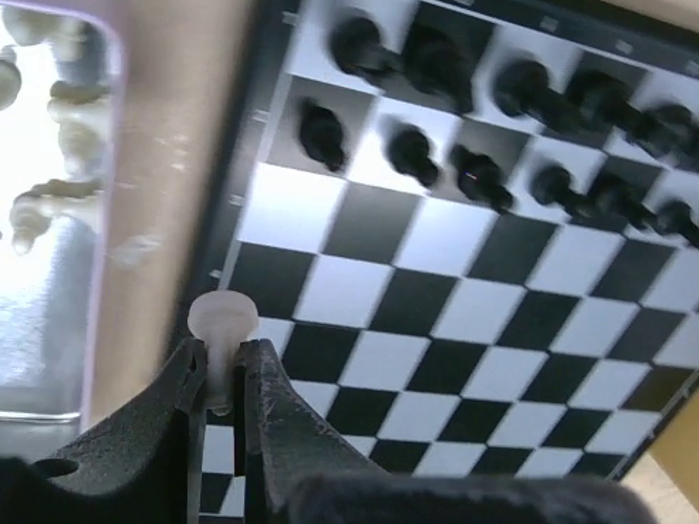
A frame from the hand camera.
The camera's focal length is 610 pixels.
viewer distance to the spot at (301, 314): 0.246 m
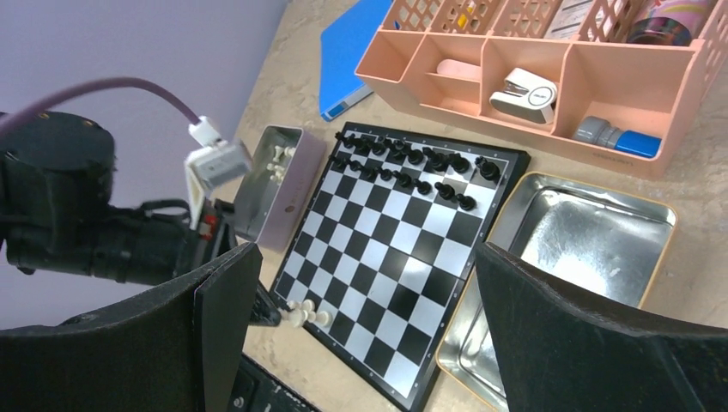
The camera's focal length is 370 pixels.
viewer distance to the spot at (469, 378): 0.318 m
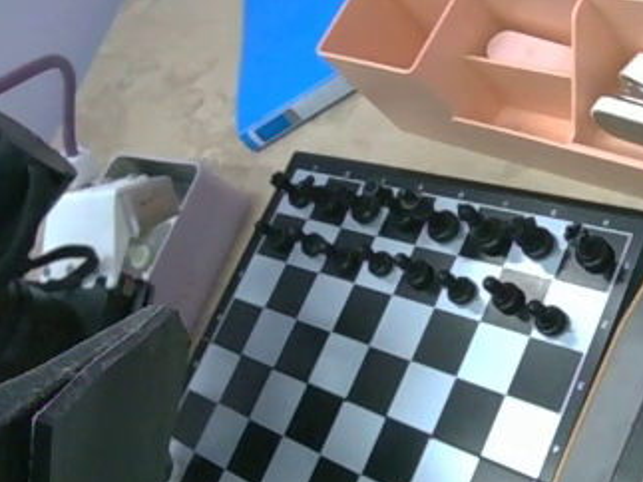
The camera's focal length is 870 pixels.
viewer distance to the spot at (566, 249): 0.431 m
